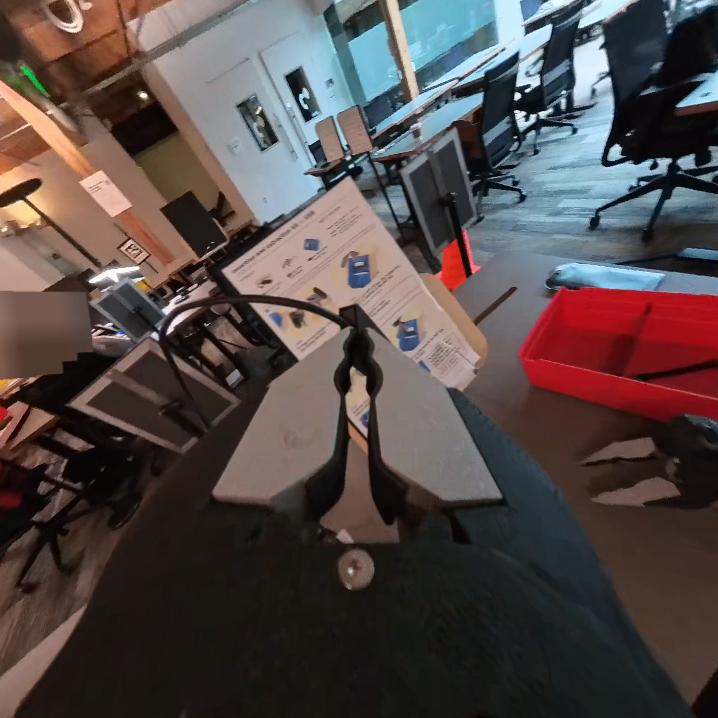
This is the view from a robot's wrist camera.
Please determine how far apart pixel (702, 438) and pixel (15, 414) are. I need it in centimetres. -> roughly 342.0 centimetres
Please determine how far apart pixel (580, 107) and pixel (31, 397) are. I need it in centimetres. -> roughly 565.4 centimetres
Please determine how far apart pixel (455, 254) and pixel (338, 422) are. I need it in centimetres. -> roughly 218.5 centimetres
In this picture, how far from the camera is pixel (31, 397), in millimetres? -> Around 1600 millimetres.
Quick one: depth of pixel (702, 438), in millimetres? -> It's 303 millimetres away.
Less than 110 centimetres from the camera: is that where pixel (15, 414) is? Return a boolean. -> false
